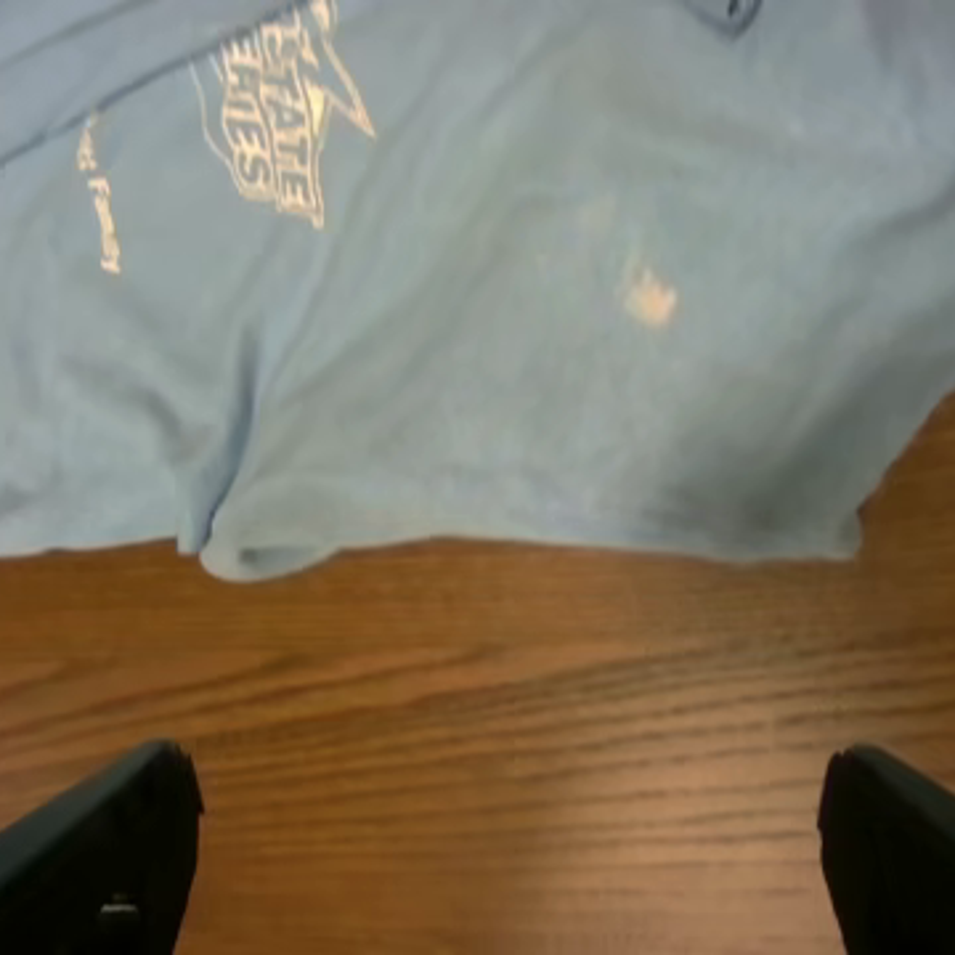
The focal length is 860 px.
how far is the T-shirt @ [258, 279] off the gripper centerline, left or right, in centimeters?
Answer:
8.5 centimeters left.
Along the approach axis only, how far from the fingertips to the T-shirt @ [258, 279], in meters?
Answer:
0.218 meters.
